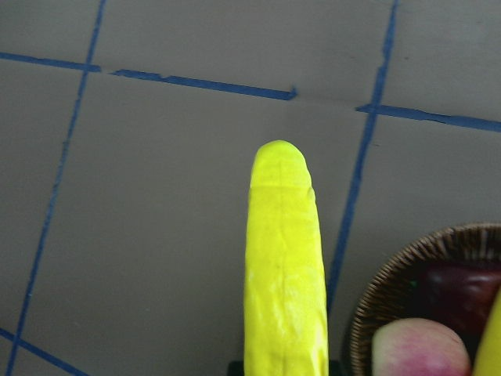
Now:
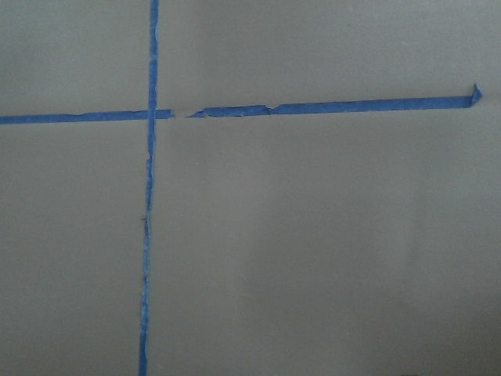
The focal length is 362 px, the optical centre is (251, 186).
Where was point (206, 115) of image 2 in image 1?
[153, 79]
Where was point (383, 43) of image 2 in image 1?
[280, 48]
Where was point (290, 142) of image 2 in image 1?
[203, 110]
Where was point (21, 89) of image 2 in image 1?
[38, 37]
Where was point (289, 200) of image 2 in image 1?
[192, 152]
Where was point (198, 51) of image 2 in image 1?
[159, 31]
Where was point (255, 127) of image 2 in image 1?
[183, 94]
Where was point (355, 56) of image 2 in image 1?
[260, 54]
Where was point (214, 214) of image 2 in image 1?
[141, 153]
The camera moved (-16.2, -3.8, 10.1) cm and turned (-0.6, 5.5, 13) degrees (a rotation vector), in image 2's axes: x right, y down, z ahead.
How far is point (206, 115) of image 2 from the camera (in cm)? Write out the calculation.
Same point in image 1: (153, 79)
Lens distortion: small
Corrected for the turn = (153, 79) rotated by (0.6, -5.5, -13) degrees = (91, 101)
Disparity in x = 91 - 206 = -115 px
Pixels from centre = 91 - 251 = -160 px
Depth = (focal length * move right - pixels from centre * move ahead) / disparity = (362 * (-16.2) - (-160) * 10.1) / (-115) = (-5864.4 - (-1616)) / (-115) = -4248.4 / (-115) = 36.9 cm
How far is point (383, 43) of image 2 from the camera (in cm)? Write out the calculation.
Same point in image 1: (280, 48)
Lens distortion: small
Corrected for the turn = (280, 48) rotated by (0.6, -5.5, -13) degrees = (213, 44)
Disparity in x = 213 - 383 = -170 px
Pixels from centre = 213 - 251 = -38 px
Depth = (focal length * move right - pixels from centre * move ahead) / disparity = (362 * (-16.2) - (-38) * 10.1) / (-170) = (-5864.4 - (-383.8)) / (-170) = -5480.6 / (-170) = 32.2 cm
